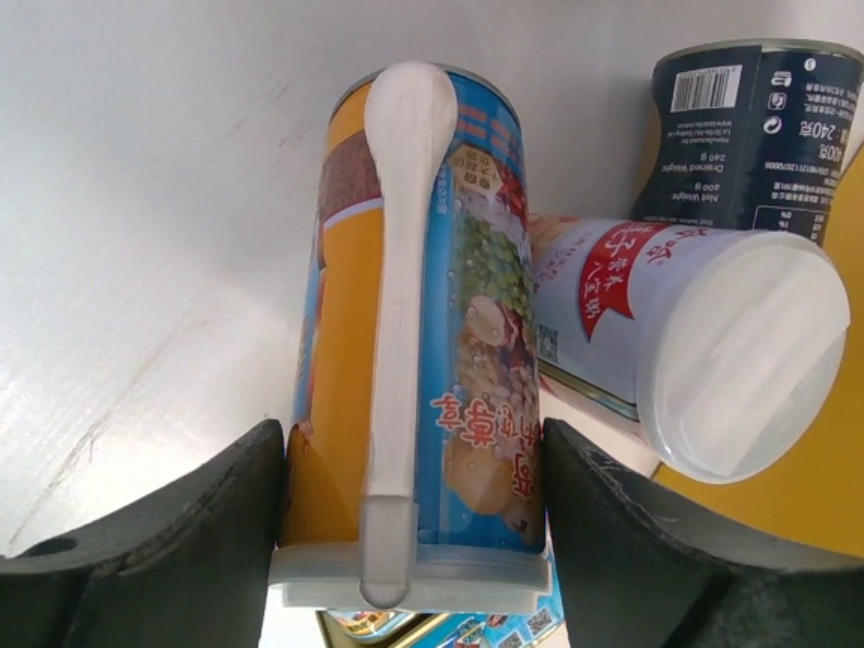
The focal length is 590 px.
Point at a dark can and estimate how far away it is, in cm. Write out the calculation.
Pixel: (756, 113)
Edge pixels: (658, 119), (844, 148)
Apparent size = √((844 - 658)² + (148 - 119)²) = 188 px
True size ≈ 6.6 cm
Distance from the camera = focal length · true size / apparent size = 590 · 6.6 / 188 = 20.7 cm
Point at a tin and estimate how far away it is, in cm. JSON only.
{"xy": [480, 427], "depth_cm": 11.8}
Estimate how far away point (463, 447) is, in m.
0.12
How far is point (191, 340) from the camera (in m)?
0.21
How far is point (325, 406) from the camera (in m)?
0.12
